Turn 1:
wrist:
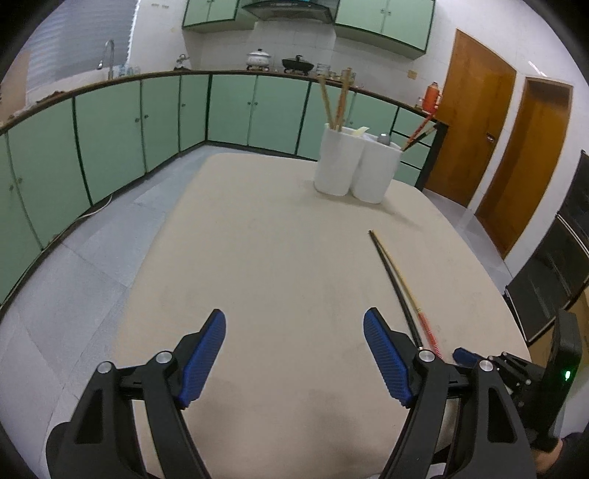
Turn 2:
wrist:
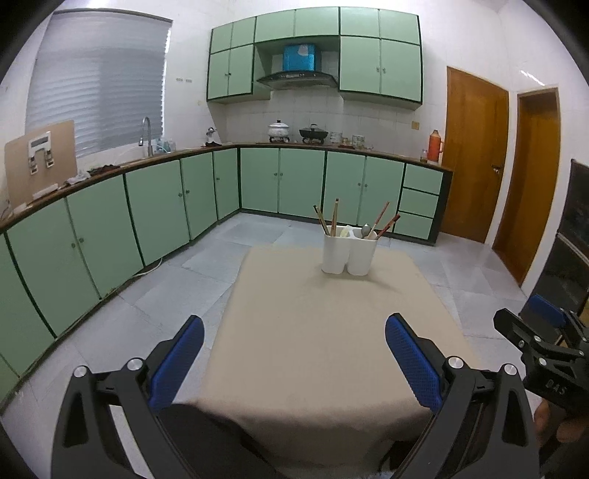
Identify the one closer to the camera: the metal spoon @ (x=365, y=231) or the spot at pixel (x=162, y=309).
the metal spoon @ (x=365, y=231)
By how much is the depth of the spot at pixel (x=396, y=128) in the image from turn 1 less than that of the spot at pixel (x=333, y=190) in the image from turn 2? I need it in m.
0.56 metres
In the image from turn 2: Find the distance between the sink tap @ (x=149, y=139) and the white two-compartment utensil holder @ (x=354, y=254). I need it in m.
about 1.93 metres
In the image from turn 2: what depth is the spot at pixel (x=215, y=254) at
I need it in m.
about 1.69 metres
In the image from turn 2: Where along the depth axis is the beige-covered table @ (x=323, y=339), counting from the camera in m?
about 0.44 metres
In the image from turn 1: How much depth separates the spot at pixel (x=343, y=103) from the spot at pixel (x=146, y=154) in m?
about 0.93 metres
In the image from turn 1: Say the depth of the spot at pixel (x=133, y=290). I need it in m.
about 0.19 metres
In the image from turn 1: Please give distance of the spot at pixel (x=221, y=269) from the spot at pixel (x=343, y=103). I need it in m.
about 0.30 metres
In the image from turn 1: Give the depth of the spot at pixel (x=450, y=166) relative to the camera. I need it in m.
about 1.98 metres
